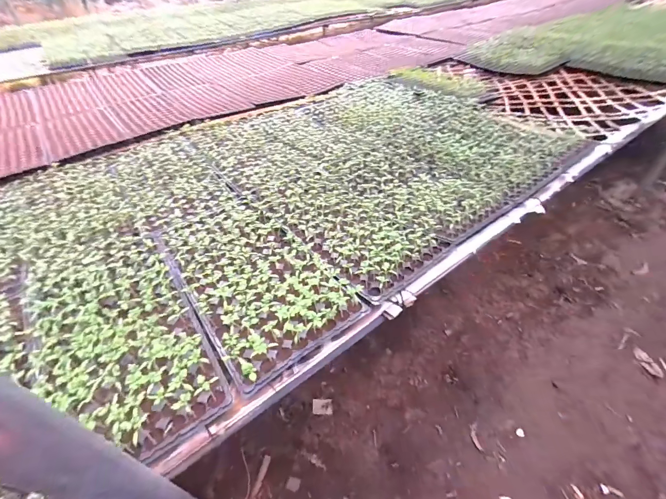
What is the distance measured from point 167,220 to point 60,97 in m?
1.570

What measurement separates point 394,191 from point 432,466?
103.1 cm

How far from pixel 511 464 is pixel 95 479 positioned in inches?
53.28

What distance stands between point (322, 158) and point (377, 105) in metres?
0.607

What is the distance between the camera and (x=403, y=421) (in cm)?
131.7

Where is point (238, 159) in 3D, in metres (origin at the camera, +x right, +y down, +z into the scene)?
(-0.330, -0.316, 1.132)

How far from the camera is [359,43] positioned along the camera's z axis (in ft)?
8.113

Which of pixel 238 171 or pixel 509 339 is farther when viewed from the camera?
pixel 509 339

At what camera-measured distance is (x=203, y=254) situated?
83.1cm

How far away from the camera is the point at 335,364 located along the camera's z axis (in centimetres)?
146.8

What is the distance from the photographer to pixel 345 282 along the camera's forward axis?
0.662 meters

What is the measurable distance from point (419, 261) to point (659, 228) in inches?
84.66

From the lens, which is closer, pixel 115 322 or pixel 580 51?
pixel 115 322

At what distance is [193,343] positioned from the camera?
60.9cm

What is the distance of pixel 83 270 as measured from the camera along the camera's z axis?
743mm

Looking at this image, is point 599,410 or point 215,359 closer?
point 215,359

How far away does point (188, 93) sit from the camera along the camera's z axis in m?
1.766

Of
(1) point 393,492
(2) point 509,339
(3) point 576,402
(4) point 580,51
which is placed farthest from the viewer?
(4) point 580,51

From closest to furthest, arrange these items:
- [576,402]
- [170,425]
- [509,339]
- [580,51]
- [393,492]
[170,425] < [393,492] < [576,402] < [509,339] < [580,51]

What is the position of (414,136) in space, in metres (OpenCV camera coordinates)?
(0.325, -0.450, 1.274)

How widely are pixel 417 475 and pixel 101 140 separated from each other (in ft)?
6.082

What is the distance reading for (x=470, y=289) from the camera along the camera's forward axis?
5.857 feet

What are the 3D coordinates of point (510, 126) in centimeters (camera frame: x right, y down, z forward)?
(71.3, -49.5, 128.9)
